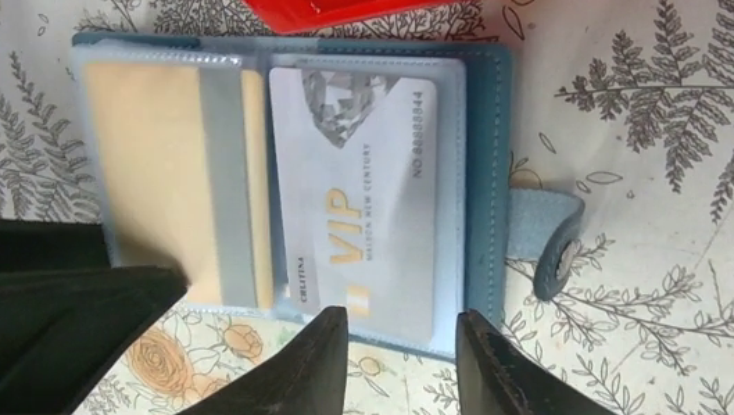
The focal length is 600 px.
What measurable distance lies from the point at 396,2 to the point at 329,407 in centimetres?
8.9

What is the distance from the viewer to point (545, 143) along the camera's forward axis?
0.543ft

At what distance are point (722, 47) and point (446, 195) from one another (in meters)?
0.08

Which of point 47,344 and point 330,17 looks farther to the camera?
point 47,344

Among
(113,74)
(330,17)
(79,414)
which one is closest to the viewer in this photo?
(330,17)

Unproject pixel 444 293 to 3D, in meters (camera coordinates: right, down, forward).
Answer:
(0.024, 0.027, 0.182)

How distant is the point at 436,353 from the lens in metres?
0.20

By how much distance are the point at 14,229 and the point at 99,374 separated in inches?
2.35

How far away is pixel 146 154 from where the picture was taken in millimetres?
207

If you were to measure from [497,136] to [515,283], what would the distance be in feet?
0.16

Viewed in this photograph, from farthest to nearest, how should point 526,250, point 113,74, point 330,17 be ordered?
point 113,74
point 526,250
point 330,17

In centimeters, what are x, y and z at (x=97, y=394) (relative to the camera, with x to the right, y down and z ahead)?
(-13.8, 9.7, 31.0)

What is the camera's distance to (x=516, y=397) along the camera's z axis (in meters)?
0.09

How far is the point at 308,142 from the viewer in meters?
0.19

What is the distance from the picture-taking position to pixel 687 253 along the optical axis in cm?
15.8

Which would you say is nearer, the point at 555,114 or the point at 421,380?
the point at 555,114

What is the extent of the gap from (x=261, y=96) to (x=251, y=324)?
98 millimetres

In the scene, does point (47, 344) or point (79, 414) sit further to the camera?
point (79, 414)

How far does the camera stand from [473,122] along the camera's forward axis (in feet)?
0.55

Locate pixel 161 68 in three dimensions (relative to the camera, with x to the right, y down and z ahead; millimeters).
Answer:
(-64, -43, 194)

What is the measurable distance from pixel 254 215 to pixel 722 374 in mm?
152

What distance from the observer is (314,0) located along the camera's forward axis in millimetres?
143

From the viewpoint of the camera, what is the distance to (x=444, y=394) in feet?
0.69
